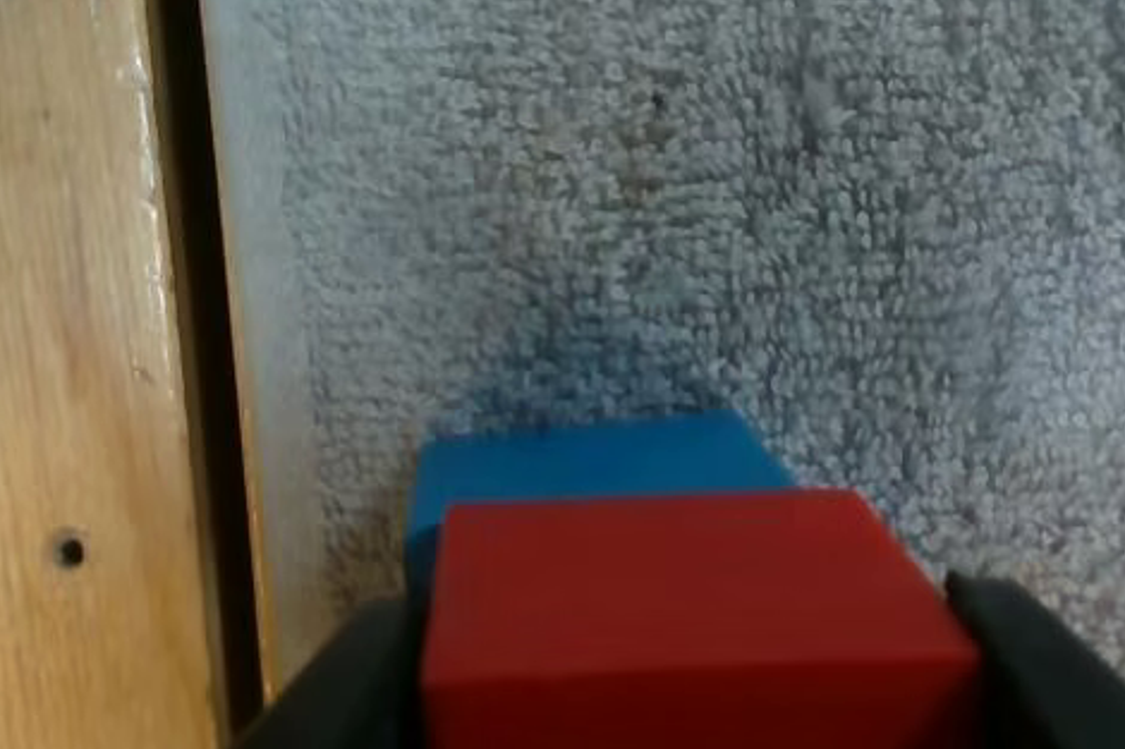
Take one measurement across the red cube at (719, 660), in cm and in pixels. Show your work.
Physical size ≈ 3.5 cm
Opposite edges: (424, 660), (977, 660)
Apparent size = 977 - 424 = 553 px
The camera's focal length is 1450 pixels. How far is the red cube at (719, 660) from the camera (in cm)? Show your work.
Depth = focal length × physical size / apparent size = 1450 × 3.5 / 553 = 9.2 cm
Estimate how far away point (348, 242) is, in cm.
16.5
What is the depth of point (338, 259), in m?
0.17
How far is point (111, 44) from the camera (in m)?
0.15
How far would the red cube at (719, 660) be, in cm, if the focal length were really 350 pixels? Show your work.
Depth = focal length × physical size / apparent size = 350 × 3.5 / 553 = 2.2 cm
